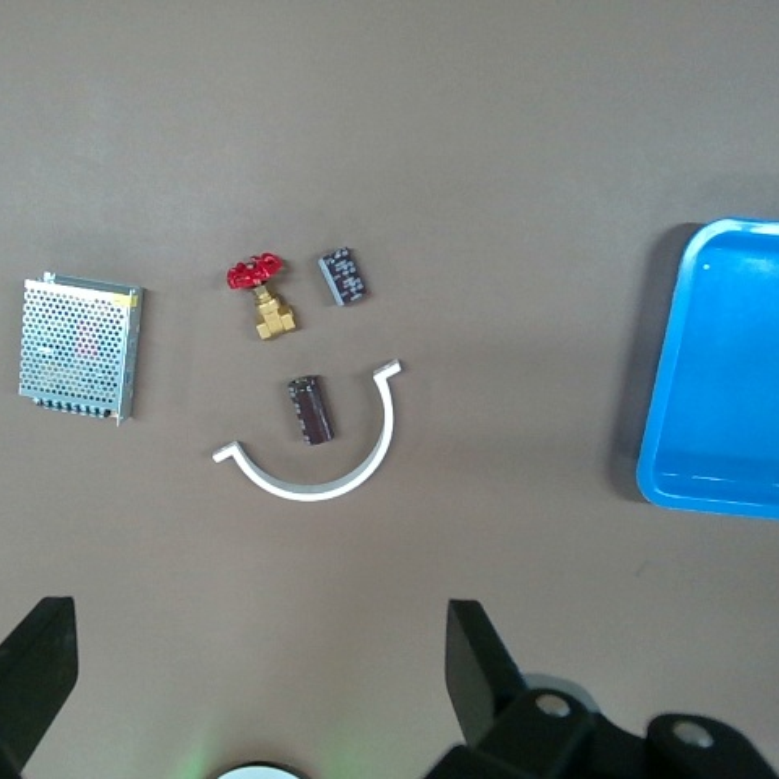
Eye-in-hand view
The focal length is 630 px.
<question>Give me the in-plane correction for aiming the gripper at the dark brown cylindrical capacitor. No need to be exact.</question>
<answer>Right: 0.01 m / up: 0.03 m.</answer>
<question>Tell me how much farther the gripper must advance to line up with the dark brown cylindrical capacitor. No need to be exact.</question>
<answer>0.43 m.</answer>
